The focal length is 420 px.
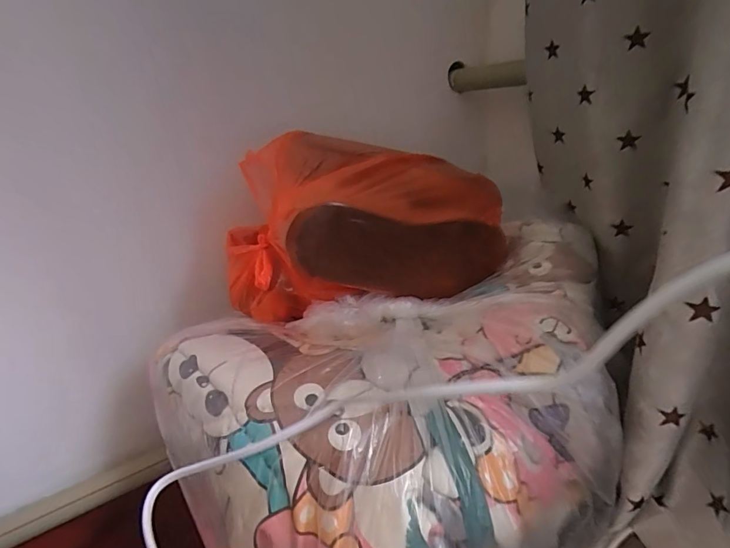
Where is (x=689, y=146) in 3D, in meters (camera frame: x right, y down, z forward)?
(0.217, -0.085, 0.283)

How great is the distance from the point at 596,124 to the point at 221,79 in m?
0.376

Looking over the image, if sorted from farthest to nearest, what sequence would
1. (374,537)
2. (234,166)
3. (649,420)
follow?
(234,166) > (649,420) > (374,537)

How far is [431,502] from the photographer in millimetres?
270

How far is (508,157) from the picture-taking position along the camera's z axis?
71.8cm

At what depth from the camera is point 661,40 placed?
39.1 cm

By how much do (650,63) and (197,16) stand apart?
394 mm

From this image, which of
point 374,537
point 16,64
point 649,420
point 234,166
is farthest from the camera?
point 234,166

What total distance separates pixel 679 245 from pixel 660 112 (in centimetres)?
18.5

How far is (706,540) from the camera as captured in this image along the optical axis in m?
0.362

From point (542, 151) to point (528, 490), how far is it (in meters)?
0.399

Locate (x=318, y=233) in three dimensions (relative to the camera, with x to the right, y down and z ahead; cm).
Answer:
(-3.8, -3.3, 34.7)

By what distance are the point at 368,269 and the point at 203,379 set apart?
169mm

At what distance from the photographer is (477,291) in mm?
417

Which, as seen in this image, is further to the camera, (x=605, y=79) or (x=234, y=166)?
(x=234, y=166)

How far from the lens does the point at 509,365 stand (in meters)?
0.344

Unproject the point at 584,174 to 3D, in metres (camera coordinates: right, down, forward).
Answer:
(0.245, -0.111, 0.473)

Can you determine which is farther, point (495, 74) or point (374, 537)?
point (495, 74)

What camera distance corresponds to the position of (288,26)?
264 millimetres

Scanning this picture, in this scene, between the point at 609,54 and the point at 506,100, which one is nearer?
the point at 609,54

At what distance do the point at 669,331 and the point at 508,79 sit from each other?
48.8 cm

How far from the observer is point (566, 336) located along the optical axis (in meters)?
0.350

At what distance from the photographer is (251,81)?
380 mm
